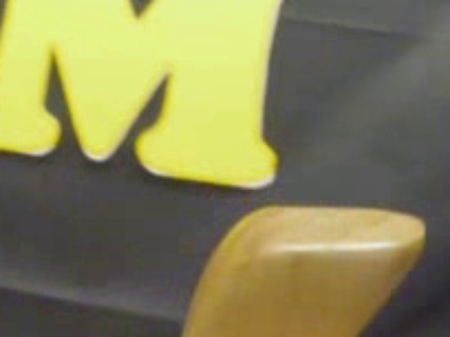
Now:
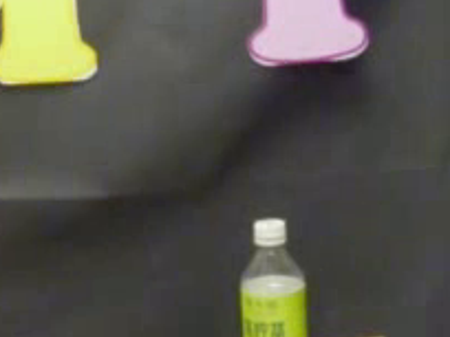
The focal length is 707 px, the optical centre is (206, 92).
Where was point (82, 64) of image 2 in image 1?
[257, 169]
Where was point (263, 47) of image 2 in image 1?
out of view
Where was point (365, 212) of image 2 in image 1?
out of view
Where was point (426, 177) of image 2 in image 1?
out of view
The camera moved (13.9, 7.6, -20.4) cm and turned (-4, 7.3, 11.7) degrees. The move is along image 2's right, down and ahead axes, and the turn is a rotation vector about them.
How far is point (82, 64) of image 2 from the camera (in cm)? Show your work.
Same point in image 1: (257, 169)
Lens distortion: too large to triangulate
Depth by eye ≈ 94.4 cm
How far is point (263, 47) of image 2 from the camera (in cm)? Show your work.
Same point in image 1: out of view, so can't triangulate
Depth by eye ≈ 93.0 cm
